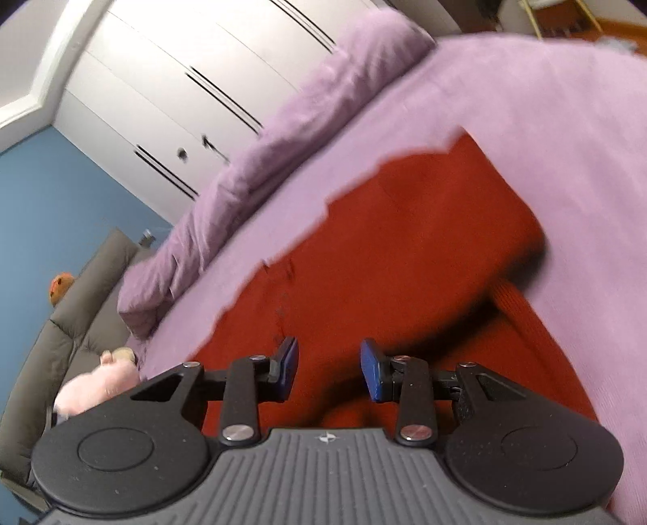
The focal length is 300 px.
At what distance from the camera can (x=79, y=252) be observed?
63.32 inches

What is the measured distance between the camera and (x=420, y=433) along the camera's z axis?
5.5 cm

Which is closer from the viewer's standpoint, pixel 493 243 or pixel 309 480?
pixel 309 480

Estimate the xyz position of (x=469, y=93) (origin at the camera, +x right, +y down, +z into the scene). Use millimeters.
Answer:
(204, -262, 342)

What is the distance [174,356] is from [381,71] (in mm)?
929

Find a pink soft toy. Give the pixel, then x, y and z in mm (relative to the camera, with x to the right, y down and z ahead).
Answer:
[95, 388], at (-658, 322, 615)

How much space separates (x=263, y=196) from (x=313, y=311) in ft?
2.218

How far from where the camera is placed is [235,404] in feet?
0.219

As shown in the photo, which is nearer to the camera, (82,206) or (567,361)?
(567,361)

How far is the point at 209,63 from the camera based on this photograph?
1.628 metres

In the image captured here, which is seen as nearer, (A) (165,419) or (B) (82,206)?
(A) (165,419)

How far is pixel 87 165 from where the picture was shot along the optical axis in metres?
1.945

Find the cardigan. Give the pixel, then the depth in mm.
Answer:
(404, 250), 255 mm

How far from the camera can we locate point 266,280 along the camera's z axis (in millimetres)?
469

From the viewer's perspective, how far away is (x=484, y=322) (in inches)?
6.39

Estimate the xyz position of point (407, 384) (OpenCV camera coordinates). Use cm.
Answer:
(2.2, 3.1, 7.8)

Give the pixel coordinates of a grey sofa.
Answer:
[69,323]

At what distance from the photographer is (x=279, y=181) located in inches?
34.07

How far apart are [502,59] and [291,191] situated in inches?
21.99

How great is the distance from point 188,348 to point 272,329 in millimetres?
399
